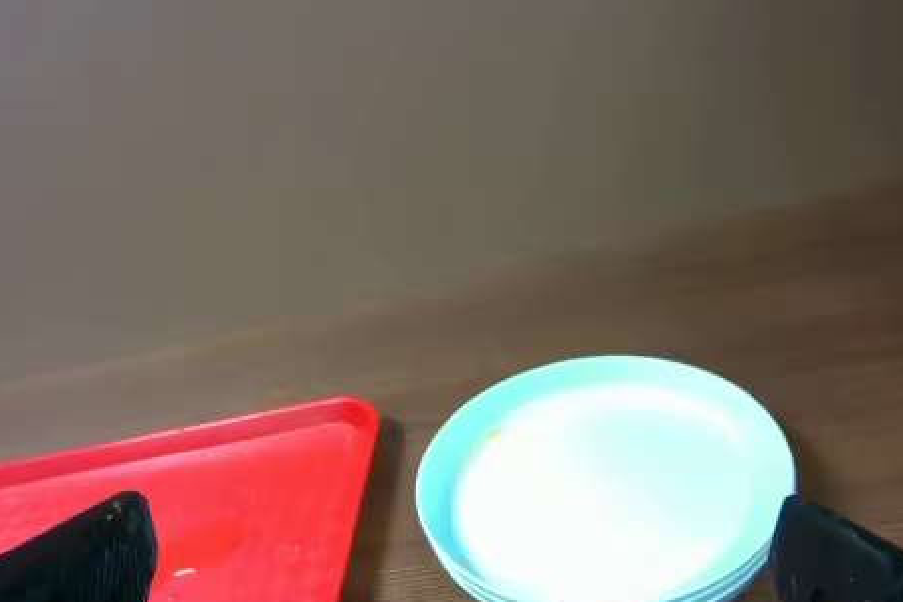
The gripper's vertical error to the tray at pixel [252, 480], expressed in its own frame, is 22.2 cm down.
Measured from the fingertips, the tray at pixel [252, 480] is 37.2 cm away.
